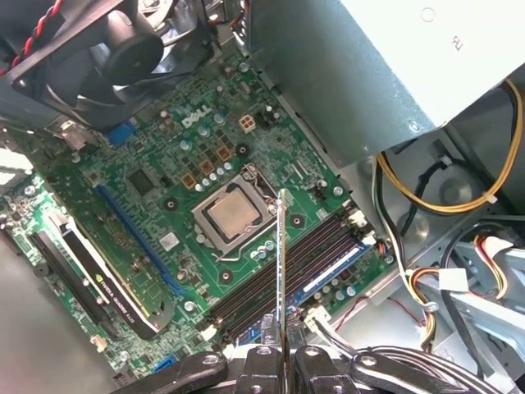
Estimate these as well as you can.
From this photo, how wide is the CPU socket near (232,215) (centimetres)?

About 5 cm, judging by the image.

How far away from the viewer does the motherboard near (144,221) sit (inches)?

It's roughly 11 in from the lens.

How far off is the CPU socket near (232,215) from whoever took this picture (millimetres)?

Looks like 267 mm.

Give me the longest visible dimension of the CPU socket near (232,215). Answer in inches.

Somewhere around 3 in.

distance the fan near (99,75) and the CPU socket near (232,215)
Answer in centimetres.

About 14 cm, straight-line.

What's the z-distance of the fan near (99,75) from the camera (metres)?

0.17 m.

